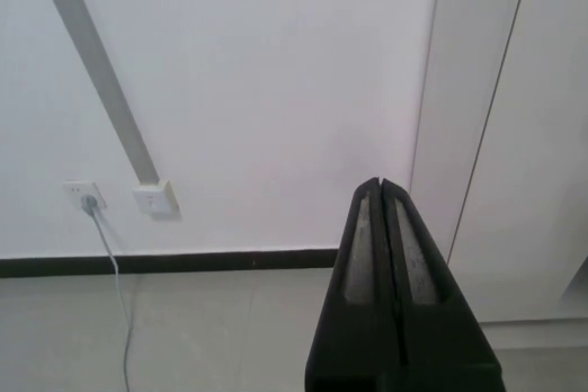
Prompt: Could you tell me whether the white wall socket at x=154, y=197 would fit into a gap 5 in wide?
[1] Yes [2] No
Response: 1

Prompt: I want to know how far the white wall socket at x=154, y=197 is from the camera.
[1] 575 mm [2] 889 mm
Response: 1

